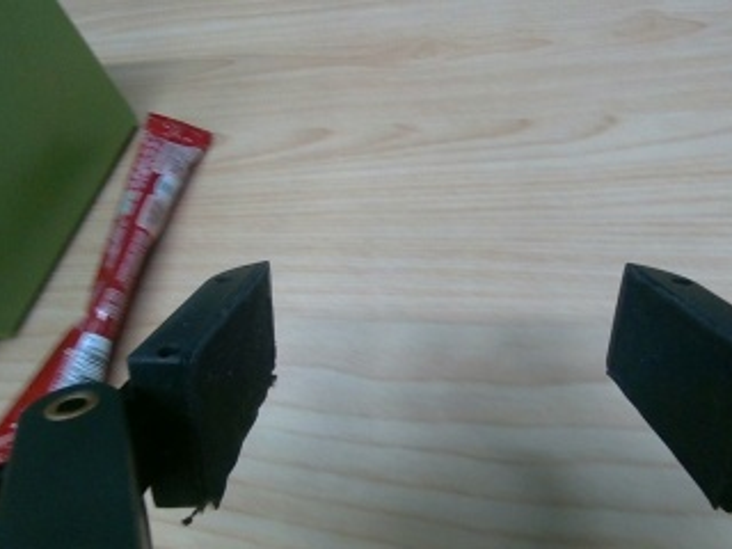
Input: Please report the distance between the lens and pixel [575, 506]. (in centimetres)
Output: 11.8 centimetres.
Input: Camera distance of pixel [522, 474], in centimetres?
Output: 12.5 centimetres.
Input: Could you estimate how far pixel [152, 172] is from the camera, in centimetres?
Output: 20.0 centimetres.
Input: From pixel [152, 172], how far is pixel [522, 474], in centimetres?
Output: 17.1 centimetres.
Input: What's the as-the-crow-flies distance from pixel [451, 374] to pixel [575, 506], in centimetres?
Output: 4.6 centimetres.
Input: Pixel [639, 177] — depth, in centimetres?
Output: 17.0 centimetres.
